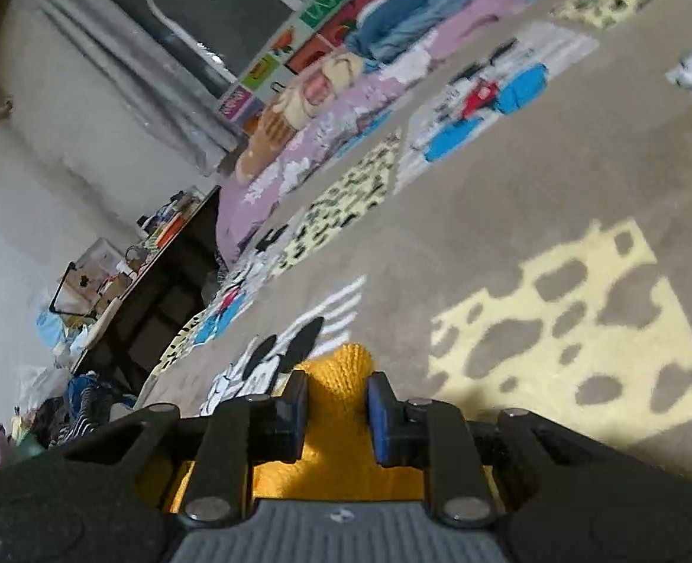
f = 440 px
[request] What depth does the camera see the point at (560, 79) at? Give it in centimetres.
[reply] Roughly 37 centimeters.
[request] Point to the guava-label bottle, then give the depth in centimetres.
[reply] I don't see the guava-label bottle anywhere in the frame.
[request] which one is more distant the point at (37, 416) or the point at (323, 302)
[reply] The more distant is the point at (37, 416).
